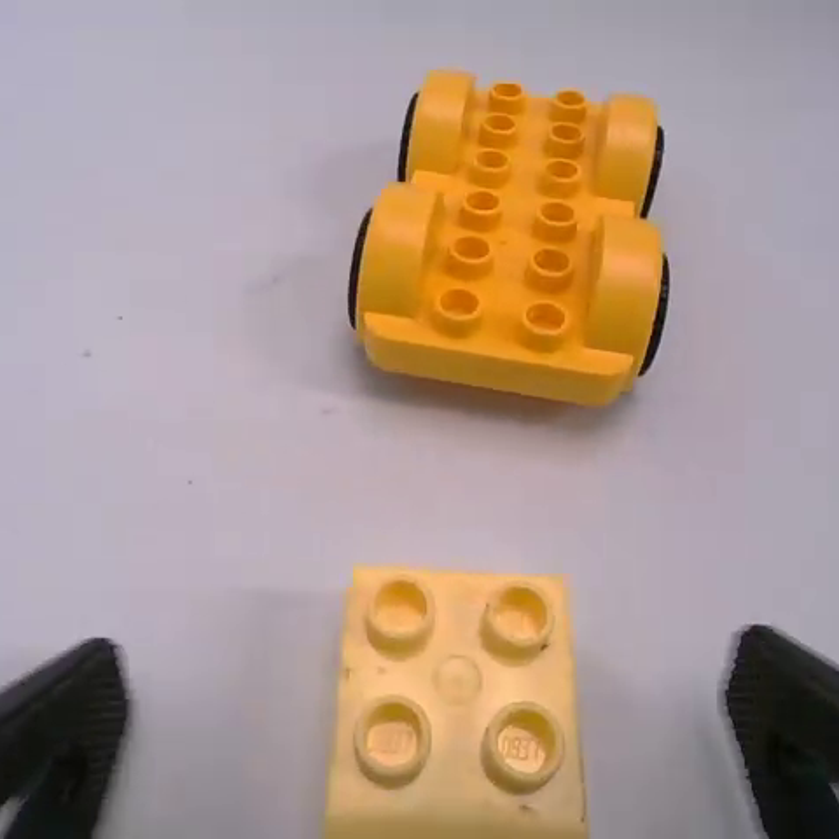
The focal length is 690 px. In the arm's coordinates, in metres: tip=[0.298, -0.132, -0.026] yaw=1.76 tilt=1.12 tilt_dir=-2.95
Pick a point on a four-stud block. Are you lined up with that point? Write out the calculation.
Four-stud block: at (455, 700)
Spot straight below the gripper: (427, 673)
Error right in the image ≈ 0.003 m
Error up in the image ≈ -0.006 m
Image right, in the arm's axes = (cos(yaw), sin(yaw)) = (cos(1.76), sin(1.76)) = (-0.188, 0.982)
Image up, in the arm's axes = (-sin(yaw), cos(yaw)) = (-0.982, -0.188)
Move = error right × image right + error up × image up = 0.003 × (-0.188, 0.982) + (-0.006) × (-0.982, -0.188) = (0.005, 0.004) m
Goal = tip + move = (0.298, -0.132) + (0.005, 0.004) = (0.303, -0.128) m
Length of the move = √(0.005² + 0.004²) = 0.006 m
Lined up (within 0.02 m)? 0.006 < 0.02, so yes
